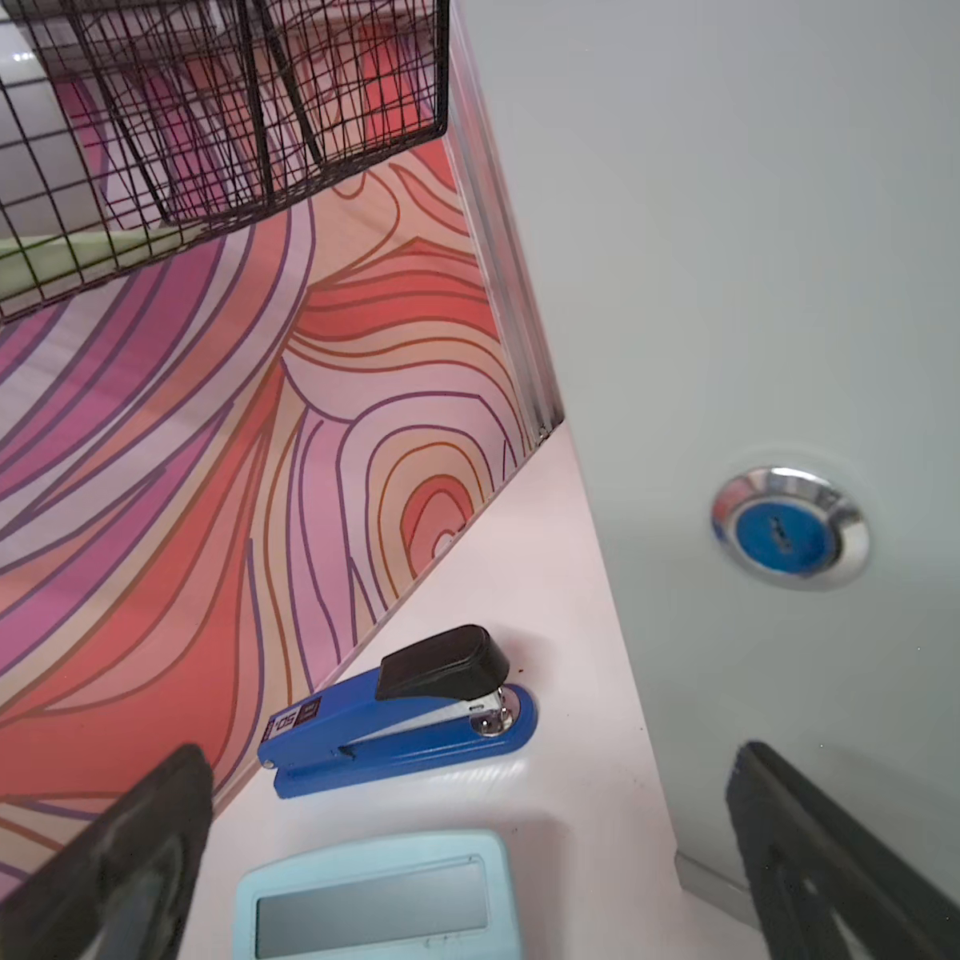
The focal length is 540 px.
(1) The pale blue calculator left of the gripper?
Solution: Yes.
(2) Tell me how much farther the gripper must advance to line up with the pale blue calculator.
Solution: 5.4cm.
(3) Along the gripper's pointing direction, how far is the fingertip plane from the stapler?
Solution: 13.8cm.
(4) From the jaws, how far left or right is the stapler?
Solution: Left 1.8cm.
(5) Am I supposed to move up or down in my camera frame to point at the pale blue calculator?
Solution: Down.
